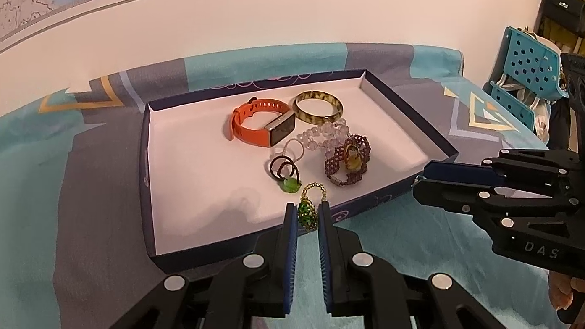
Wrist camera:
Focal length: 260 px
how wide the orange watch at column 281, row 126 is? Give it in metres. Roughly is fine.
Approximately 0.07 metres
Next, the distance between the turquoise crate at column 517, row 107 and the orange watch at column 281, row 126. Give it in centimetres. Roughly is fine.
Approximately 85 centimetres
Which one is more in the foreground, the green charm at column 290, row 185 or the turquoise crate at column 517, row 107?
The green charm
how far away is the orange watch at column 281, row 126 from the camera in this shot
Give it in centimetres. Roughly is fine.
Approximately 26 centimetres
